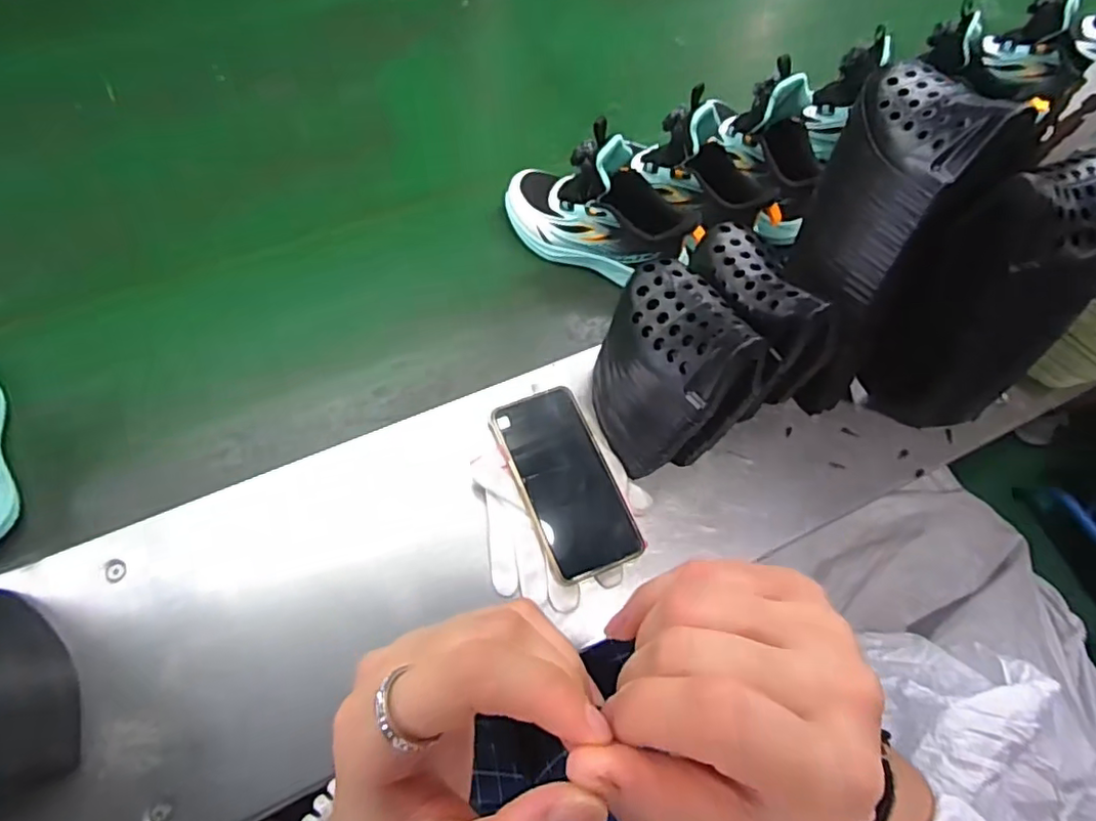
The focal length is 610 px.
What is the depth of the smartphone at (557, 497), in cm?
51.7
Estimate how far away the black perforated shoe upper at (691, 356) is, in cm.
49.3
